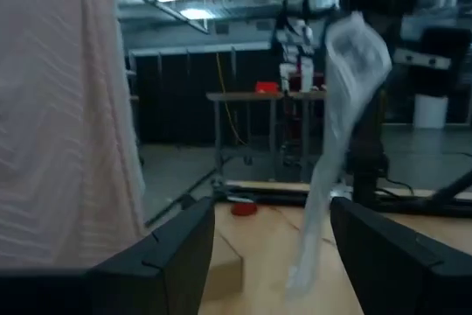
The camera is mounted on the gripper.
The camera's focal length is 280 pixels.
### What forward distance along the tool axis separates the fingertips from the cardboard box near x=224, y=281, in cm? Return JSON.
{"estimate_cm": 20.9}

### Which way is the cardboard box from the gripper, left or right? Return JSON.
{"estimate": "left"}

